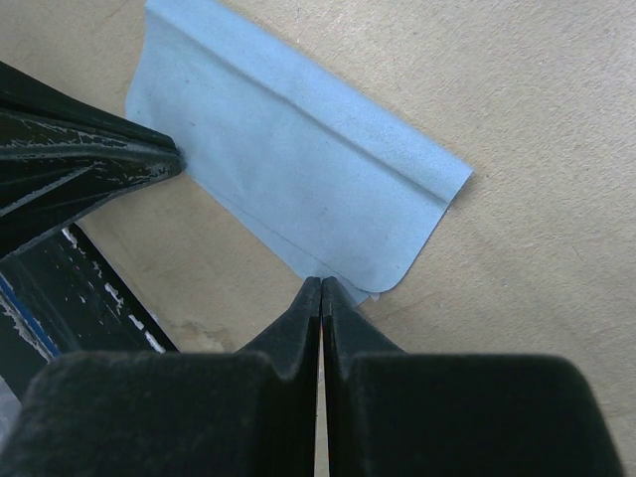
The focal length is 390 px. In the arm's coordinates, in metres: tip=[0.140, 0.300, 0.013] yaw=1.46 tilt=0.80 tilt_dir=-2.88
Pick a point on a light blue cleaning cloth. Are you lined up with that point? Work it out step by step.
Light blue cleaning cloth: at (343, 189)
Where the gripper would land, going straight down: (325, 282)
Error right in the image ~ 0.008 m
Error up in the image ~ 0.036 m
Image right, in the arm's axes = (cos(yaw), sin(yaw)) = (cos(1.46), sin(1.46)) = (0.111, 0.994)
Image up, in the arm's axes = (-sin(yaw), cos(yaw)) = (-0.994, 0.111)
Move = error right * image right + error up * image up = 0.008 * (0.111, 0.994) + 0.036 * (-0.994, 0.111) = (-0.035, 0.012) m
Target = tip + move = (0.140, 0.300) + (-0.035, 0.012) = (0.105, 0.312) m
Distance to move = sqrt((-0.035)**2 + 0.012**2) = 0.037 m
Lined up (within 0.02 m)? 0.037 >= 0.02, so no
